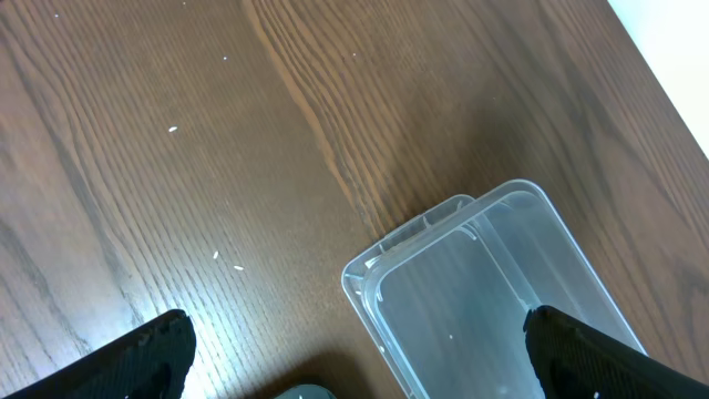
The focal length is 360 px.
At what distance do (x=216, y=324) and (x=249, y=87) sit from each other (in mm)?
203

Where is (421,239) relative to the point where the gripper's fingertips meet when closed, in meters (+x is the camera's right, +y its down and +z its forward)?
(0.057, 0.000, 0.217)

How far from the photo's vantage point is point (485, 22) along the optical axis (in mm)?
364

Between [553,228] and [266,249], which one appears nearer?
[553,228]

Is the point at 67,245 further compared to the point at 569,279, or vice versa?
the point at 569,279

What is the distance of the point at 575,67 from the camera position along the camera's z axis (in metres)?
0.372

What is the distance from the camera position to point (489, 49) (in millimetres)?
360

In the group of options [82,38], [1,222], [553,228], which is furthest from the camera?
[82,38]

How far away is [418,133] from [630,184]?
0.227 m

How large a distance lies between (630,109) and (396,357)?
0.350m

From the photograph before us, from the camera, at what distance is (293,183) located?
312mm

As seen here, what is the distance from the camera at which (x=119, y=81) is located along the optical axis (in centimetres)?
30.4

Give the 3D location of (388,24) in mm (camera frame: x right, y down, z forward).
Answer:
(30, -171, 348)

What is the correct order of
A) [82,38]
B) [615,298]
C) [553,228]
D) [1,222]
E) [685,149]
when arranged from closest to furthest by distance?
[553,228] → [1,222] → [82,38] → [615,298] → [685,149]

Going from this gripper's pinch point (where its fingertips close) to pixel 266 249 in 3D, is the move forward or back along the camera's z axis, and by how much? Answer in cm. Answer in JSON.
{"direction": "forward", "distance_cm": 20.6}

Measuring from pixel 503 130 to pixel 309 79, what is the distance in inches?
7.54

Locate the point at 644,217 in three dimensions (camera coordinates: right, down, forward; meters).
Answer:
(0.288, 0.017, 0.358)

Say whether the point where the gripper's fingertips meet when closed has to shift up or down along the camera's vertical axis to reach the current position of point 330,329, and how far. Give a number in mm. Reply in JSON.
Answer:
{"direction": "down", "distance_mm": 73}

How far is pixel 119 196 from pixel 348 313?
0.211m

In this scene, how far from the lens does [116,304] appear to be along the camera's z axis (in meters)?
0.279

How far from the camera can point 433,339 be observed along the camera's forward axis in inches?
12.07

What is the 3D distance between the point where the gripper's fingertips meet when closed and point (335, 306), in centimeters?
21.4

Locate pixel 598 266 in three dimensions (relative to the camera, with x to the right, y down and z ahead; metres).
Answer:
(0.232, 0.063, 0.343)

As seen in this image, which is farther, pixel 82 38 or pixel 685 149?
pixel 685 149

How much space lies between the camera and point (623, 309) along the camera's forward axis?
340mm

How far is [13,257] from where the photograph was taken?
0.900 feet
